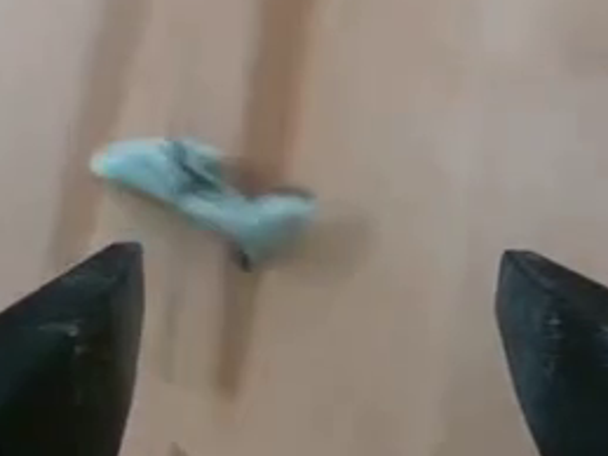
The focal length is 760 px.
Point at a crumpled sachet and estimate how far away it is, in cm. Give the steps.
Position in the image: (203, 189)
Endpoints: (105, 146), (292, 238)
Apparent size = √((292 − 105)² + (238 − 146)²) = 208 px
True size ≈ 5.3 cm
Depth = focal length × true size / apparent size = 760 × 5.3 / 208 = 19.4 cm
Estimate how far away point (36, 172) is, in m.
0.198
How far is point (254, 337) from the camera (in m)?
0.180
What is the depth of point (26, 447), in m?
0.066
